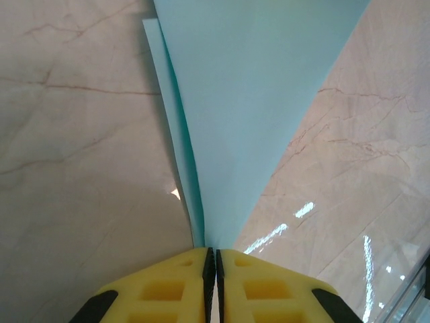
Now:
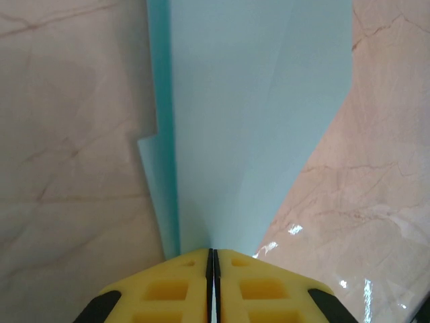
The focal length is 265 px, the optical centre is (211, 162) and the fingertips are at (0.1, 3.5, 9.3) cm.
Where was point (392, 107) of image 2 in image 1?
[399, 33]
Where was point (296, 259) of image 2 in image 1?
[312, 188]
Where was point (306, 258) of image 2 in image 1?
[322, 189]
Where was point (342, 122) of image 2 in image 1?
[352, 43]
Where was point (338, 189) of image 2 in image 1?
[350, 117]
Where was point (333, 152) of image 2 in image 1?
[344, 75]
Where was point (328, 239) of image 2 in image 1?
[342, 170]
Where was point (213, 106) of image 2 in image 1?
out of view
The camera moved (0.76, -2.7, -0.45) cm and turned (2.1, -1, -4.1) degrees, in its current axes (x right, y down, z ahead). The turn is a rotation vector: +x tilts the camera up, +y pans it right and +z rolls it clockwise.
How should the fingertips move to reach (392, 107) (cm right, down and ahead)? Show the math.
In image 1: (399, 33)
Lens distortion: small
Corrected for the turn = (399, 33) rotated by (-2.1, 1, 4.1) degrees = (411, 57)
Disparity in y = 57 - 107 = -50 px
Pixels from centre = 57 - 162 = -105 px
Depth = (focal length × move down - pixels from centre × move ahead) / disparity = (265 × (-2.7) - (-105) × (-0.45)) / (-50) = (-715.5 - 47.25) / (-50) = -762.75 / (-50) = 15.3 cm
Right of the camera ≈ 10.6 cm
Down from the camera ≈ -3.2 cm
From the fingertips = (right, down, depth) - fingertips = (10.6, -3.2, 15.3) - (0.1, 3.5, 9.3) = (10.5, -6.7, 6.0) cm
Would closing now pinch that exact spot? no
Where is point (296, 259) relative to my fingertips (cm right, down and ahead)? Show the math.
In image 1: (312, 188)
Lens distortion: small
Corrected for the turn = (312, 188) rotated by (-2.1, 1, 4.1) degrees = (315, 205)
Disparity in y = 205 - 259 = -54 px
Pixels from centre = 205 - 162 = 43 px
Depth = (focal length × move down - pixels from centre × move ahead) / disparity = (265 × (-2.7) - 43 × (-0.45)) / (-54) = (-715.5 - (-19.35)) / (-54) = -696.15 / (-54) = 12.9 cm
Right of the camera = (x - centre x) × depth / focal length = (296 - 211) × 12.9 / 265 = 4.1 cm
Down from the camera = (y - centre y) × depth / focal length = (259 - 162) × 12.9 / 265 = 4.7 cm
From the fingertips = (right, down, depth) - fingertips = (4.1, 4.7, 12.9) - (0.1, 3.5, 9.3) = (4.0, 1.2, 3.6) cm
Would closing now pinch that exact spot? no
